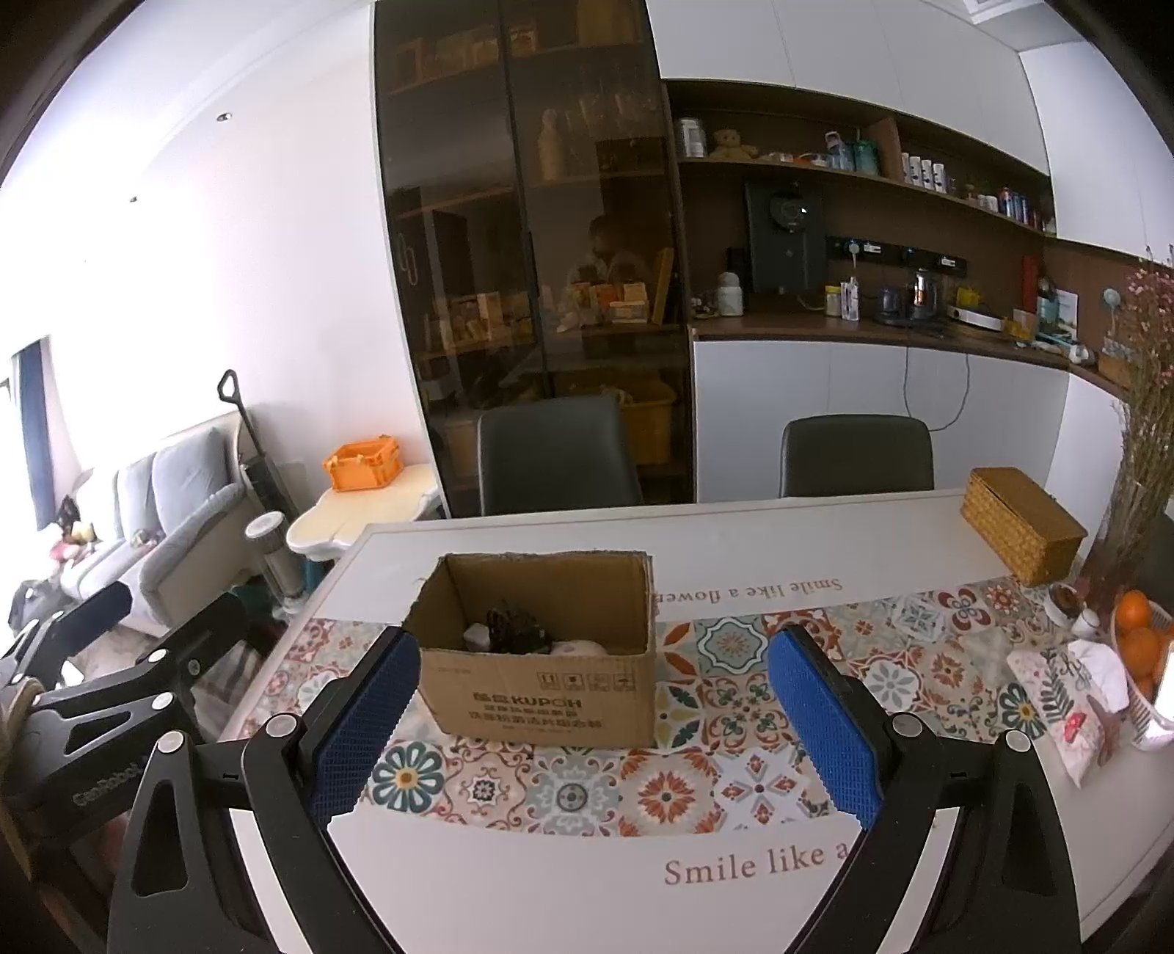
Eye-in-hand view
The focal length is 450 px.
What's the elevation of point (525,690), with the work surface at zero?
It's 11cm up.
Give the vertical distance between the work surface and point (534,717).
Its height is 6cm.
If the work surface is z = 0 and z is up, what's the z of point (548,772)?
It's 0cm up.
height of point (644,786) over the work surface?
Its height is 0cm.
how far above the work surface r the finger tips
The tips are 33cm up.
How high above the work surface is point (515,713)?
Its height is 7cm.
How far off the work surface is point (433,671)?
Its height is 12cm.
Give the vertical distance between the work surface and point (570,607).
Its height is 8cm.
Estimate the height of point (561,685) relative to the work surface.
Its height is 12cm.
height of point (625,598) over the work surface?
It's 9cm up.
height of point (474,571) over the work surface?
Its height is 13cm.
